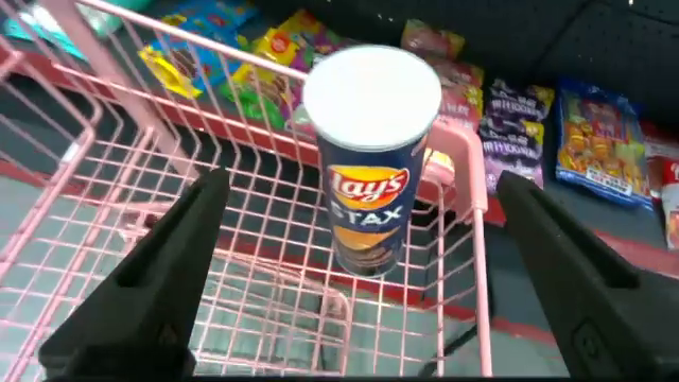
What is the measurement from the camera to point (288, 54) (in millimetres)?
562

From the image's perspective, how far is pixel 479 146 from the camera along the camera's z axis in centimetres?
27.6

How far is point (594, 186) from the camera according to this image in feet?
1.743

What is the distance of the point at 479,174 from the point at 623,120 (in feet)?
1.737

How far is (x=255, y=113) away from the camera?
50.8 centimetres

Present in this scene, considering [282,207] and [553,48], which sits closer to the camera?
[553,48]

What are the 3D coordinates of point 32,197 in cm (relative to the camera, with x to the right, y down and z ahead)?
(-81.6, -0.8, 90.8)

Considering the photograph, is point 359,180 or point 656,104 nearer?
point 359,180

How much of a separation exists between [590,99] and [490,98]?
0.180 meters

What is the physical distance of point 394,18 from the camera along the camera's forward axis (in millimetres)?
625

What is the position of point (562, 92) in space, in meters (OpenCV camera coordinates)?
(0.393, -0.191, 0.612)

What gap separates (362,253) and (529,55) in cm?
57.0

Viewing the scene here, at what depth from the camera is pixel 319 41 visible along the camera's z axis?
2.011 feet

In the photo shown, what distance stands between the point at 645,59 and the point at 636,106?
0.104m

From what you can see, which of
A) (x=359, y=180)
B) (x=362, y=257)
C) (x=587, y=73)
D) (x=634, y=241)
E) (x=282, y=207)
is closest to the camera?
(x=359, y=180)

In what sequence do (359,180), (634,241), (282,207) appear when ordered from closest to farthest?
(359,180) → (634,241) → (282,207)

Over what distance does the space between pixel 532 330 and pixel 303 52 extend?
0.854 meters

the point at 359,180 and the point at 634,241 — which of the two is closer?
the point at 359,180

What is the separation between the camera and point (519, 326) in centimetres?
88.3

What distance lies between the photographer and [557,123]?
59.1 centimetres

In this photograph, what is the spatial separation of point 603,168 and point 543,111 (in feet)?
0.439

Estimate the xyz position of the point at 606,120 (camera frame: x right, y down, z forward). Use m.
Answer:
(0.457, -0.138, 0.595)

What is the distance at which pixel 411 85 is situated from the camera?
174 millimetres
